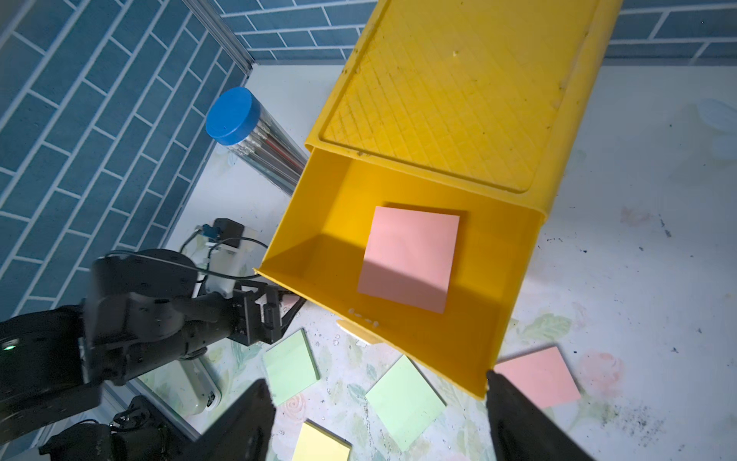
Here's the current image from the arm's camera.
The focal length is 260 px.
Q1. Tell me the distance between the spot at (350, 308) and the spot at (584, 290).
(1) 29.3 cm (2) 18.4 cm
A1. (1)

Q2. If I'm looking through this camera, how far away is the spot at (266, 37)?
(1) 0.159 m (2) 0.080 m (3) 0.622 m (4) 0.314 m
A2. (3)

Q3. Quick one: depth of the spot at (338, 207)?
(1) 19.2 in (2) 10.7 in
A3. (2)

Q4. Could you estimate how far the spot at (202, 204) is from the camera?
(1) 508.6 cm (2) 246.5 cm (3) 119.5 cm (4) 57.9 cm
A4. (4)

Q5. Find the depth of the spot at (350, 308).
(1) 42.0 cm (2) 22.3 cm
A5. (2)

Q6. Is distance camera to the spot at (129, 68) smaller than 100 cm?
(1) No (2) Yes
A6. (2)

